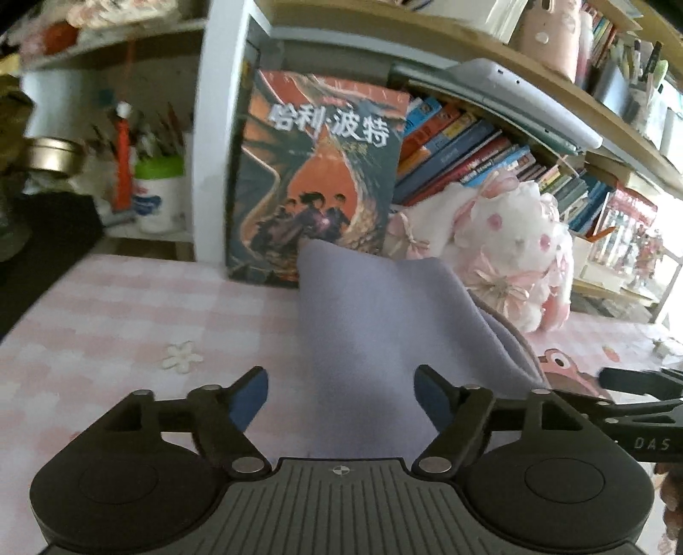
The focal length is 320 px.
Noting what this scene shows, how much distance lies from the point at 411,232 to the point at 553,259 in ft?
0.555

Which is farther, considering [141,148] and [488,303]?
[141,148]

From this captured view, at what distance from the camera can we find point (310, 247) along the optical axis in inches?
11.66

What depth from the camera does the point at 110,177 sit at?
1.339 feet

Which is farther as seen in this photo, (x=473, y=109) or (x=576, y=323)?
(x=576, y=323)

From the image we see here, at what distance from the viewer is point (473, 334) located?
22.6cm

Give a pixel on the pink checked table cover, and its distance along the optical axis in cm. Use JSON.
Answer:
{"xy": [128, 307], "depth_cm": 26.6}

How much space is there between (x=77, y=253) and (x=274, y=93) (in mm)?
317

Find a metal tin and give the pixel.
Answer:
(51, 158)

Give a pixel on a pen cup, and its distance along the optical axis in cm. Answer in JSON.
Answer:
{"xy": [158, 192], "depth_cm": 36.2}

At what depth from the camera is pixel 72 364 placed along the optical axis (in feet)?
0.623

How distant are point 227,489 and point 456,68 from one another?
0.411 m

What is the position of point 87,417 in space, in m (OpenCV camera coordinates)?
(-0.182, 0.088, 0.160)

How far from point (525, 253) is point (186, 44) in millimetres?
560

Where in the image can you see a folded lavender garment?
(376,324)

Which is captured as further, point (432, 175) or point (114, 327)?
point (432, 175)

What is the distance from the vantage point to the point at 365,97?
0.273 meters

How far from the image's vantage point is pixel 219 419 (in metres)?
0.077

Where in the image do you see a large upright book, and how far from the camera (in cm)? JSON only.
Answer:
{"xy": [316, 179], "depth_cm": 29.5}

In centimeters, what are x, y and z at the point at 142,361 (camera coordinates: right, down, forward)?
(-16.2, 5.5, 21.7)

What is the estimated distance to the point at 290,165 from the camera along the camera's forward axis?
11.58 inches

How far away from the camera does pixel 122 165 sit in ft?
0.997
